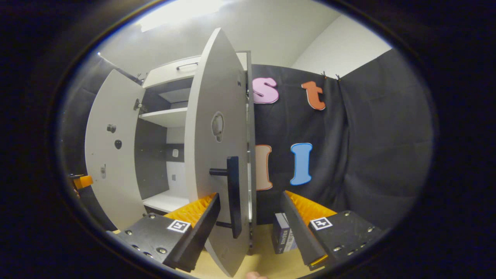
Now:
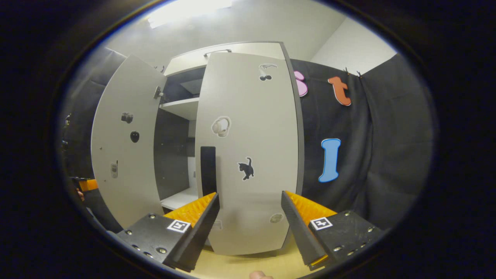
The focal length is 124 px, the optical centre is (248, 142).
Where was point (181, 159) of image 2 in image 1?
[160, 164]
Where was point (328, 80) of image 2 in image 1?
[302, 85]
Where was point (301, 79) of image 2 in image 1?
[273, 85]
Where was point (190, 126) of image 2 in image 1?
[168, 133]
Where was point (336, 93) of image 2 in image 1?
[309, 98]
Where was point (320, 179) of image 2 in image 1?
[291, 182]
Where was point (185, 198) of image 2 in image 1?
[167, 198]
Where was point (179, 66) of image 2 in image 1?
[157, 79]
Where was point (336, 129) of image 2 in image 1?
[308, 133]
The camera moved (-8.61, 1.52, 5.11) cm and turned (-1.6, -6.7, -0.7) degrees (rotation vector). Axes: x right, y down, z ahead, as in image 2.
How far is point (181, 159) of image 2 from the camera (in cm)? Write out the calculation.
Match in image 1: (160, 164)
Lens distortion: too large to triangulate
Depth by eye ≈ 58.5 cm
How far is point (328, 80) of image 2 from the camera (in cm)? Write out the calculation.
Match in image 1: (302, 85)
Lens distortion: too large to triangulate
Depth by eye ≈ 65.1 cm
